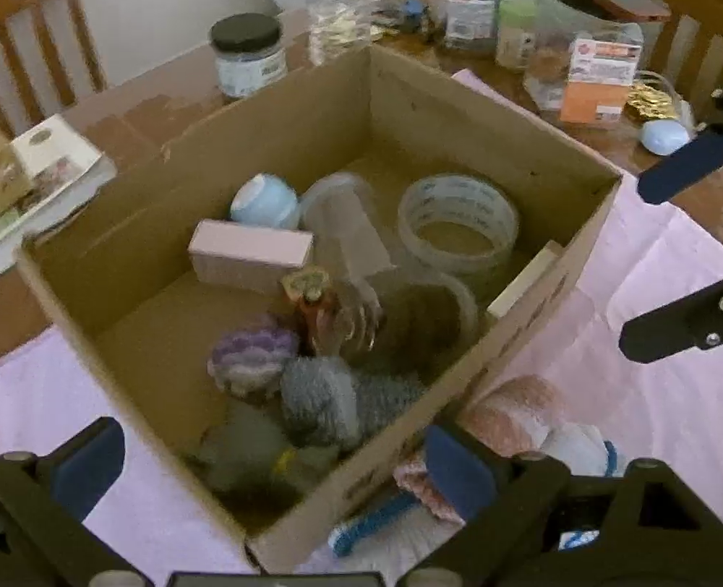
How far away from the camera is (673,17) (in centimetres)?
85.9

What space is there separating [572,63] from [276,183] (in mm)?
302

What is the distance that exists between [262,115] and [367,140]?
4.84 inches

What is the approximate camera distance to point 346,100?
0.40m

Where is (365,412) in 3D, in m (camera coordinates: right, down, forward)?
(0.003, 0.062, 0.277)

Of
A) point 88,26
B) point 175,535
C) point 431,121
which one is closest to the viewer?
point 175,535

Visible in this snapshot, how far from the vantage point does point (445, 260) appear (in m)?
0.33

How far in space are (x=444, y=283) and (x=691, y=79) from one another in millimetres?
954

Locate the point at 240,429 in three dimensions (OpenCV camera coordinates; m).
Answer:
(-0.061, 0.070, 0.266)

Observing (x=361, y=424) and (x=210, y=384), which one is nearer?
(x=361, y=424)

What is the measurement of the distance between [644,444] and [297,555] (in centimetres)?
22.4

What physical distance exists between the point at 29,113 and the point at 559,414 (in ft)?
3.98

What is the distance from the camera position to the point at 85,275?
0.31m

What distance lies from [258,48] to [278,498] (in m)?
0.40

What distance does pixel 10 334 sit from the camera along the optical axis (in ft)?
1.13

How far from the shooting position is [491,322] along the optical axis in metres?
0.31

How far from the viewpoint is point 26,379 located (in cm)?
31.8

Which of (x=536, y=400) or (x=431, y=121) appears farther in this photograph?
(x=431, y=121)

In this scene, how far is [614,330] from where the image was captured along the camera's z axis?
352 mm

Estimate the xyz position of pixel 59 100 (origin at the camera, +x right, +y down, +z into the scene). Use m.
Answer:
(-0.670, -0.449, 1.028)

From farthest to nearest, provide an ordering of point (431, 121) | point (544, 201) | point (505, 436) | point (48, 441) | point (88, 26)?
point (88, 26) > point (431, 121) > point (544, 201) > point (48, 441) > point (505, 436)

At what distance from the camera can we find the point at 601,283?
1.238 ft

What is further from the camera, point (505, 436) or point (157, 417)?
point (157, 417)
